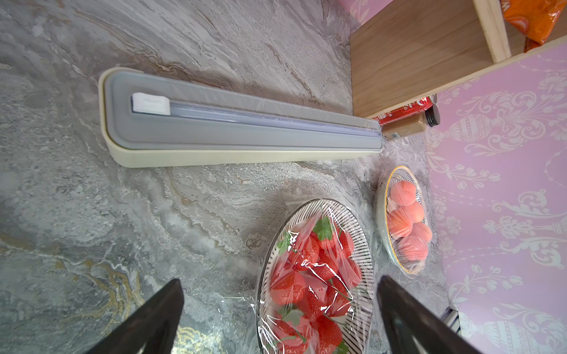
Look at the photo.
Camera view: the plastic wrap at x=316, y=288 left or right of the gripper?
right
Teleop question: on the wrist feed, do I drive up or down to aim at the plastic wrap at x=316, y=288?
down
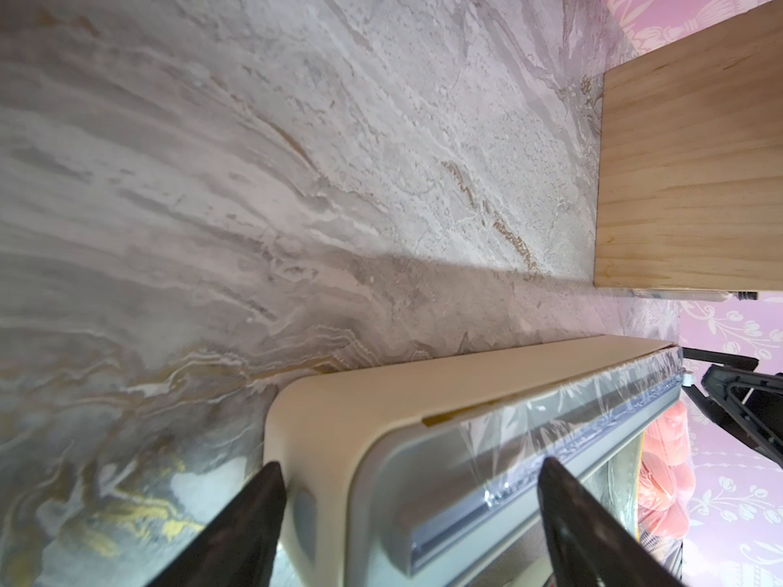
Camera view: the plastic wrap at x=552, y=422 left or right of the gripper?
right
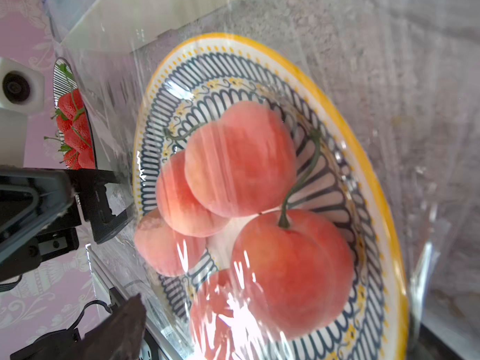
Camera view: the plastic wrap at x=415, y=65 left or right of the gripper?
right
